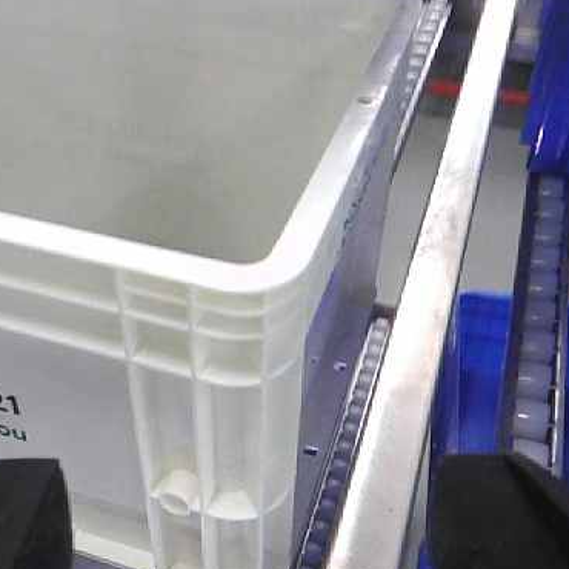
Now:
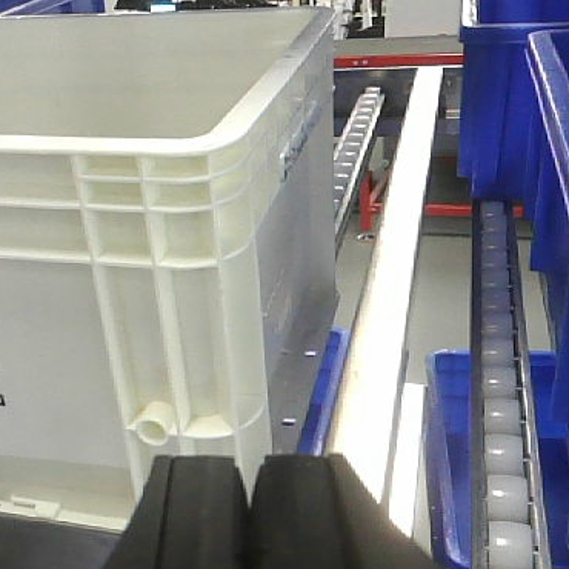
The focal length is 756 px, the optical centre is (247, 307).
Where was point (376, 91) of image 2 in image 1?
[443, 3]
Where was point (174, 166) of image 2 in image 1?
[226, 292]
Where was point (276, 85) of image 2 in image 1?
[348, 159]
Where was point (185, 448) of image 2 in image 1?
[206, 525]
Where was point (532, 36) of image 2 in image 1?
out of view
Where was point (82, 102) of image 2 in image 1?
[123, 53]
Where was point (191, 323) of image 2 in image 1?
[226, 423]
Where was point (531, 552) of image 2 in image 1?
out of view
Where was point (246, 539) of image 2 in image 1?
on the gripper
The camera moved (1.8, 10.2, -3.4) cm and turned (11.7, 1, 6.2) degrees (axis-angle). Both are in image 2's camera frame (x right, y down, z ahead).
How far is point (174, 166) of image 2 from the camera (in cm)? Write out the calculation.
Same point in image 1: (226, 292)
Lens distortion: small
Corrected for the turn = (226, 292) rotated by (-11.7, -1, -6.2) degrees = (219, 451)
Disparity in y = 451 − 166 = 285 px
Pixels from centre = 451 − 307 = 144 px
Depth = (focal length × move down − pixels from centre × move ahead) ÷ disparity = (756 × 10.2 − 144 × (-3.4)) ÷ 285 = (7711.2 − (-489.6)) ÷ 285 = 8200.8 ÷ 285 = 28.8 cm
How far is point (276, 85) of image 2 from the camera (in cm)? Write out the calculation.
Same point in image 1: (348, 159)
Lens distortion: small
Corrected for the turn = (348, 159) rotated by (-11.7, -1, -6.2) degrees = (325, 306)
Disparity in y = 306 − 85 = 221 px
Pixels from centre = 306 − 307 = -1 px
Depth = (focal length × move down − pixels from centre × move ahead) ÷ disparity = (756 × 10.2 − (-1) × (-3.4)) ÷ 221 = (7711.2 − 3.4) ÷ 221 = 7707.8 ÷ 221 = 34.9 cm
